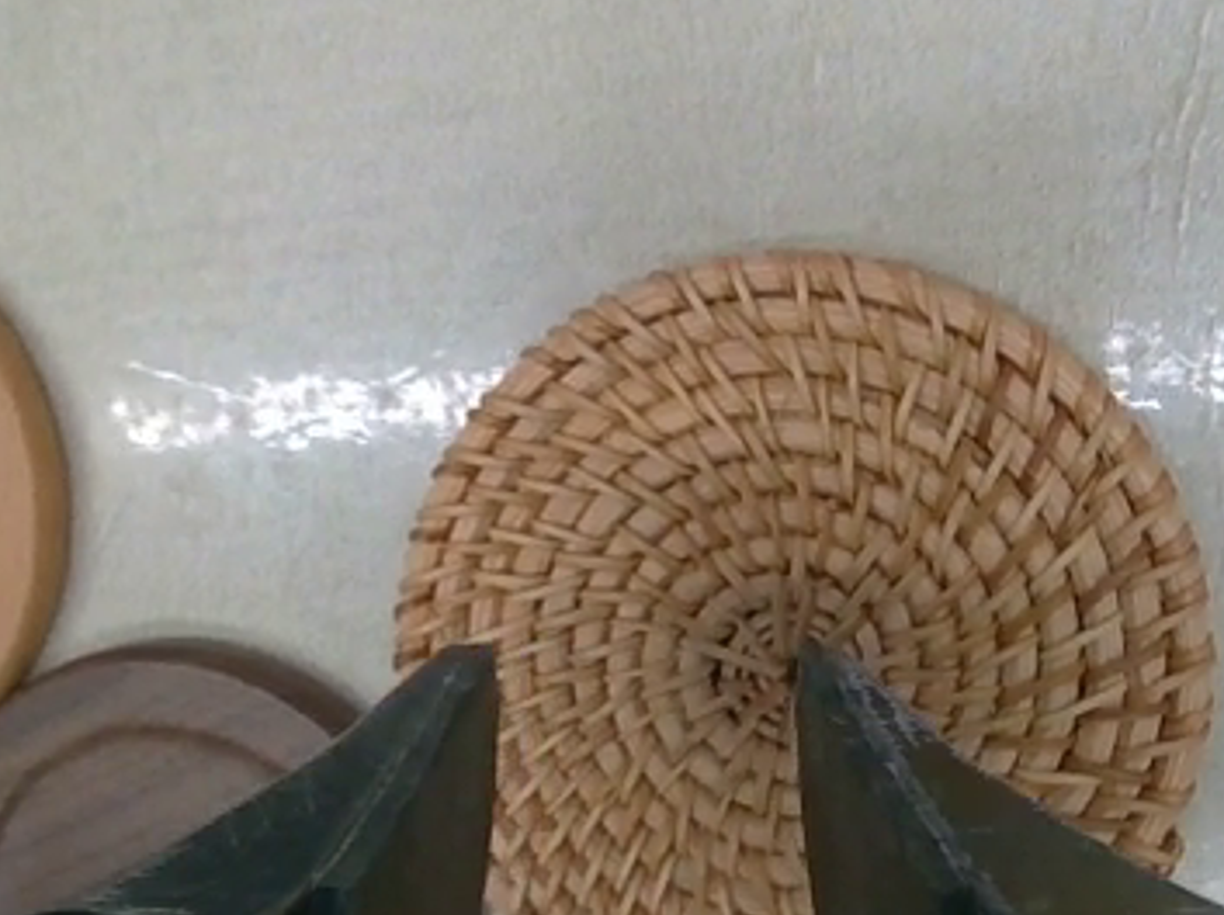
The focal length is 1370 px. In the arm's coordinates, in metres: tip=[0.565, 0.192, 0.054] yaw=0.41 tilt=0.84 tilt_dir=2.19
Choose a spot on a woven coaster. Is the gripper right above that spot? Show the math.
Woven coaster: pixel (757, 455)
Going straight down, the gripper lands at: (705, 635)
Gap right in the picture ≈ 0.007 m
Gap up in the picture ≈ 0.023 m
Picture right, in the arm's axes = (cos(yaw), sin(yaw)) = (cos(0.41), sin(0.41)) = (0.917, 0.399)
Picture up, in the arm's axes = (-sin(yaw), cos(yaw)) = (-0.399, 0.917)
Move = gap right · picture right + gap up · picture up = 0.007 · (0.917, 0.399) + 0.023 · (-0.399, 0.917) = (-0.003, 0.024) m
Target = tip + move = (0.565, 0.192) + (-0.003, 0.024) = (0.562, 0.216) m
Distance to move = √((-0.003)² + 0.024²) = 0.024 m
Lined up (within 0.02 m)? 0.024 ≥ 0.02, so no
